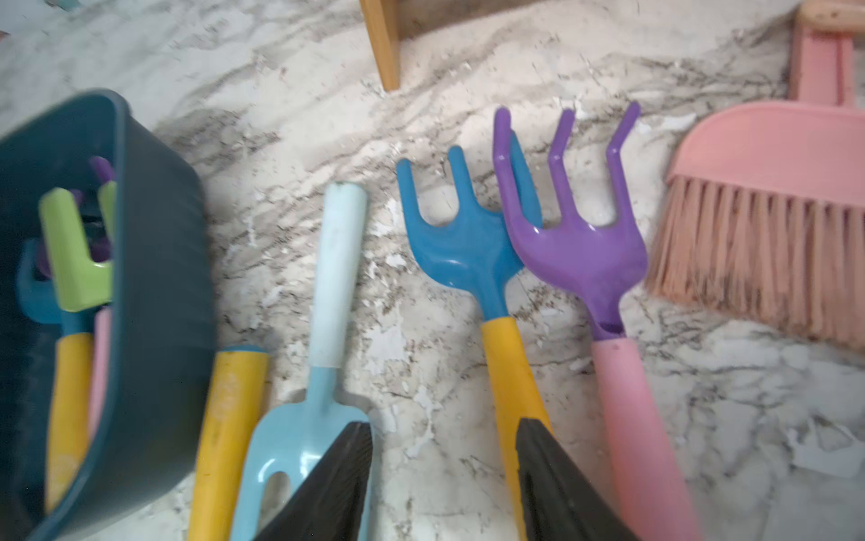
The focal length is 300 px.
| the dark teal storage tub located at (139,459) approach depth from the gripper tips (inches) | 0.8 |
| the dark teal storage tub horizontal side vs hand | left |
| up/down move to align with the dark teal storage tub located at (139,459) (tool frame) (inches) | 1.6 down |
